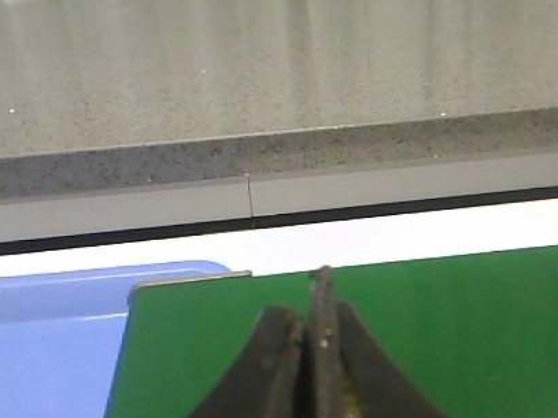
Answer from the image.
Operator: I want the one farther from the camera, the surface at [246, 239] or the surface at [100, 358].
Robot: The surface at [246, 239].
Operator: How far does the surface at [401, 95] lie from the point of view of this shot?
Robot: Roughly 0.634 meters.
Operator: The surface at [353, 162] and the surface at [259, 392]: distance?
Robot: Roughly 0.520 meters.
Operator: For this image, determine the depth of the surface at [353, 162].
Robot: Roughly 0.597 meters.
